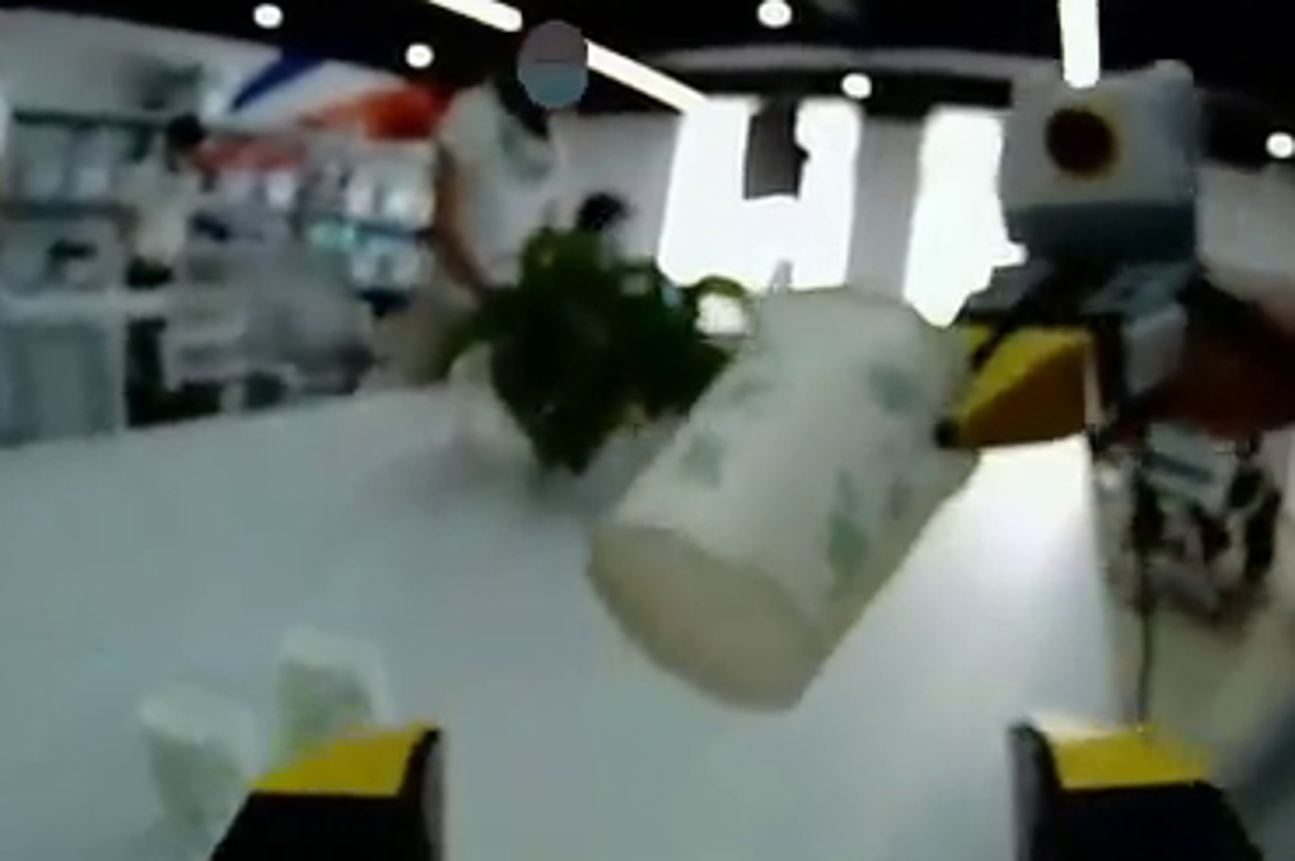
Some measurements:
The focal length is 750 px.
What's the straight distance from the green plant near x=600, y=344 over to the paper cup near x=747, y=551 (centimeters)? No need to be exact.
61

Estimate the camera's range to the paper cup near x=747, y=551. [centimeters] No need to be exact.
14

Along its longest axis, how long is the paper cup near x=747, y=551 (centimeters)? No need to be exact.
10

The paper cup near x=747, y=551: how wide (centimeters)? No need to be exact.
6

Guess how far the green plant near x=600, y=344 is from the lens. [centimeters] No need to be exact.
73

